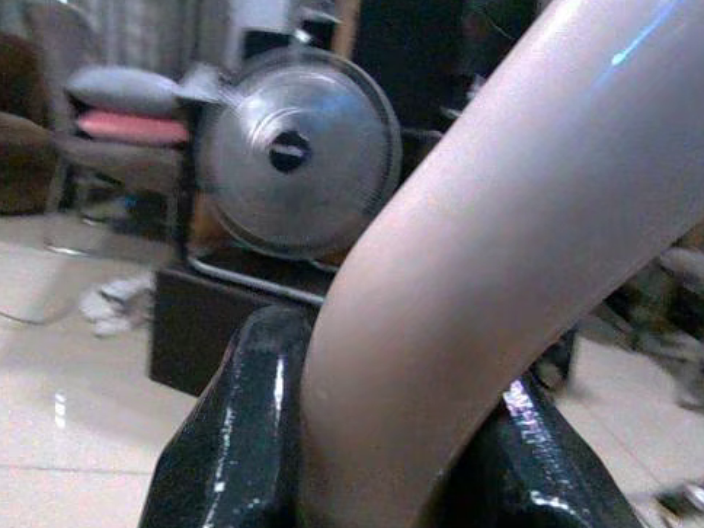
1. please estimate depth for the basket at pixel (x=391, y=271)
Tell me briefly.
I can't find the basket in this picture.
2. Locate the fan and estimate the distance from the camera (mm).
(x=293, y=152), 1105 millimeters
